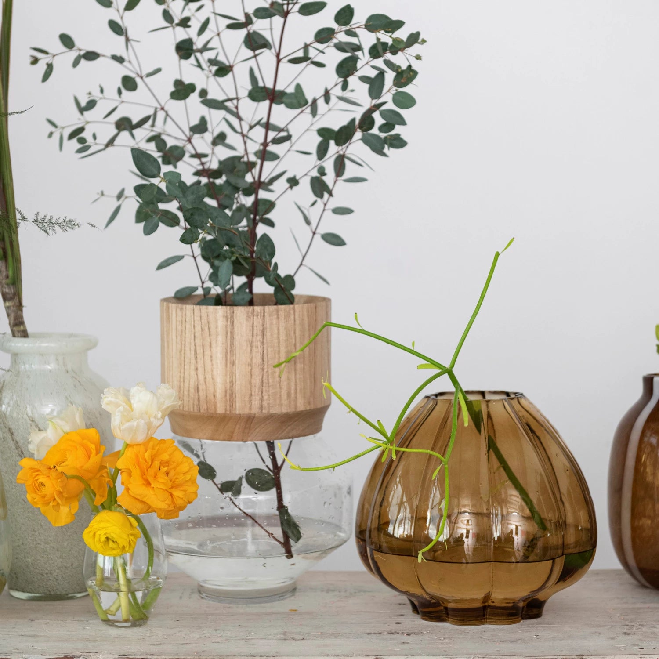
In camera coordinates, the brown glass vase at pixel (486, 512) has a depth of 1001 mm.
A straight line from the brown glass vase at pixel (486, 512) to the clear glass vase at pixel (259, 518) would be 217 mm long.
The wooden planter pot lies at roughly 1084 mm from the camera.
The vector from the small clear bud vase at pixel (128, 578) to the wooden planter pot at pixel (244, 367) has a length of 199 mm.
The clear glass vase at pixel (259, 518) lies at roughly 1115 mm from the camera.
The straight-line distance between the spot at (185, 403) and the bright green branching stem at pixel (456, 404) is 238 mm.
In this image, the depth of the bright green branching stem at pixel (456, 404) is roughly 1020 mm.
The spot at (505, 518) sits 1001 mm from the camera.
